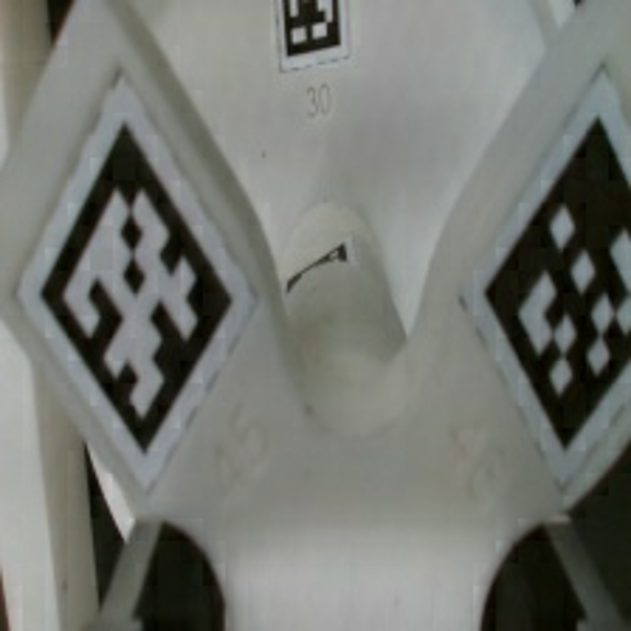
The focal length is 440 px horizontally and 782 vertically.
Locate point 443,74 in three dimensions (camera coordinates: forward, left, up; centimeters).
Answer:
(16.7, -4.6, 5.0)

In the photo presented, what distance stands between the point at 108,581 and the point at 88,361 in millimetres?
167

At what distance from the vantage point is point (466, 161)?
0.565 ft

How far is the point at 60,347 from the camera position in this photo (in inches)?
2.43

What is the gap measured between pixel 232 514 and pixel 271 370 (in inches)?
0.58

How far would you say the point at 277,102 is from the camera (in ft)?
0.550

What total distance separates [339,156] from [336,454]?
11.4 centimetres

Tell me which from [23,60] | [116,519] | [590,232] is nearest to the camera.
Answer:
[590,232]

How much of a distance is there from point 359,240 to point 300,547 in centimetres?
8.9

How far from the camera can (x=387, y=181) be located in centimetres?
17.3

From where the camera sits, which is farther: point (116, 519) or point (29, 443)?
point (116, 519)

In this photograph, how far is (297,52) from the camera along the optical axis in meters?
0.165

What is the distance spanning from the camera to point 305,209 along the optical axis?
175mm

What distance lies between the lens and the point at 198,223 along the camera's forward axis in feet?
0.195

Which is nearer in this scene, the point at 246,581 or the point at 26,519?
the point at 246,581

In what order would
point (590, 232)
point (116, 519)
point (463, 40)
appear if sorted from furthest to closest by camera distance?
point (116, 519)
point (463, 40)
point (590, 232)

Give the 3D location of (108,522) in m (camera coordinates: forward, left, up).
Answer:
(0.198, 0.094, -0.053)

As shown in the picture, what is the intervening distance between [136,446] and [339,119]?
121 millimetres

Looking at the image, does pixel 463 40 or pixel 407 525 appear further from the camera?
pixel 463 40

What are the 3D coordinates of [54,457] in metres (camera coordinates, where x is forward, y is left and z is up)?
(0.166, 0.098, -0.031)

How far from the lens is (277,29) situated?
6.43 inches

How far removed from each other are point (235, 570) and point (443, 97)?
134 millimetres

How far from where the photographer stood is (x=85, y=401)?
6.4cm
